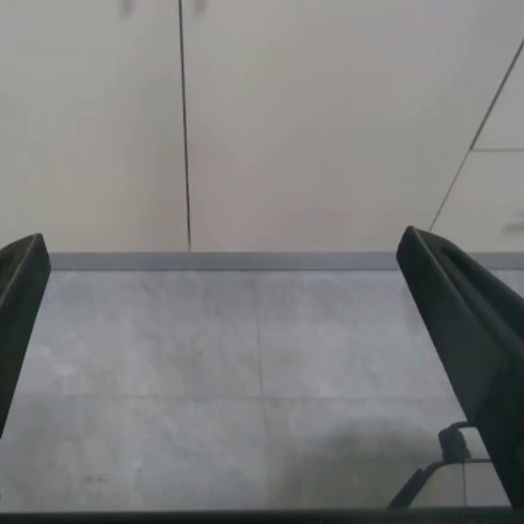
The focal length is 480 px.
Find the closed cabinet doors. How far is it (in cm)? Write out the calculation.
Location: (310, 118)
Edge pixels: (187, 126), (479, 126)
Size in pixels = 479 − 187 = 292 px
Physical size ≈ 42.6 cm
Depth = focal length × physical size / size in pixels = 480 × 42.6 / 292 = 70.0 cm
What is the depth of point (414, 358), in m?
0.90
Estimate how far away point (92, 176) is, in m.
0.78
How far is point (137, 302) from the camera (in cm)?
100.7
